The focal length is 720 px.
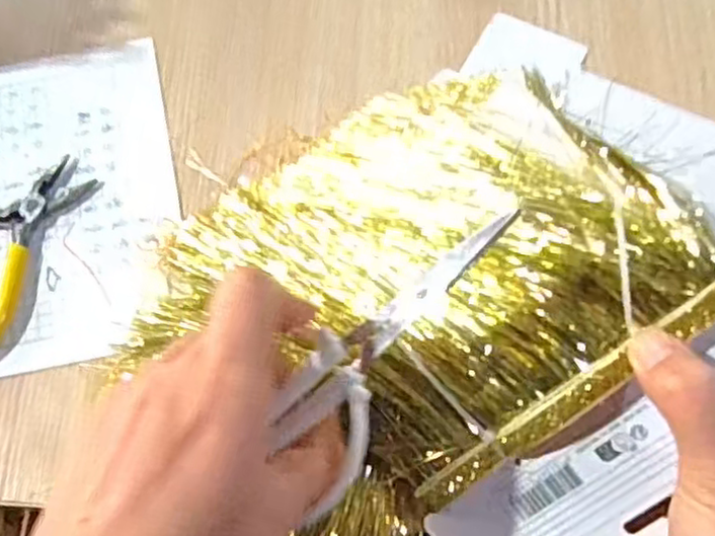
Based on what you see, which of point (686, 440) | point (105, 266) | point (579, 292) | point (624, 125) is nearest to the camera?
point (686, 440)

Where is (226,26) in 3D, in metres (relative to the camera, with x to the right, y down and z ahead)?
(-0.078, -0.140, 0.417)

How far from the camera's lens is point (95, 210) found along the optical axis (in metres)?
0.362

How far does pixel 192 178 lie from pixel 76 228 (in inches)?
2.58

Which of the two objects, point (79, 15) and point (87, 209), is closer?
point (87, 209)

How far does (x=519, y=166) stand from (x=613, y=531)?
0.147 metres

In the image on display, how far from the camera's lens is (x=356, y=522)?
30.6 centimetres

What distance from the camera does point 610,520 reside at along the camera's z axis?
0.927 feet

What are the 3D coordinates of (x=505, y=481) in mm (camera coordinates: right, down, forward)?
(59, 87, 295)

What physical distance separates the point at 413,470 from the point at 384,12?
0.263 meters

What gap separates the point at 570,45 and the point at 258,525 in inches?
12.48

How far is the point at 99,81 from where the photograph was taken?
1.300ft

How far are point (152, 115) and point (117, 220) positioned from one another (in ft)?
0.219

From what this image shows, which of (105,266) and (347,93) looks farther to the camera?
(347,93)

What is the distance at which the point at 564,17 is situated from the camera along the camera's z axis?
426 millimetres

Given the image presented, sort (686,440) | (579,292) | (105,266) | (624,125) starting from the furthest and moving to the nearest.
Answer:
(624,125) → (105,266) → (579,292) → (686,440)

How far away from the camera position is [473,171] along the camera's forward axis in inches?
12.25

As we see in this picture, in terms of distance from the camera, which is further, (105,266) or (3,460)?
(105,266)

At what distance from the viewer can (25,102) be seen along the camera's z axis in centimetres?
38.7

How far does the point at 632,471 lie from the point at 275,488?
138mm

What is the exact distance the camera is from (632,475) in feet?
0.919

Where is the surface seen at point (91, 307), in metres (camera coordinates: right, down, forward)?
(-0.131, 0.019, 0.339)

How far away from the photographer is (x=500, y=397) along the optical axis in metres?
0.287
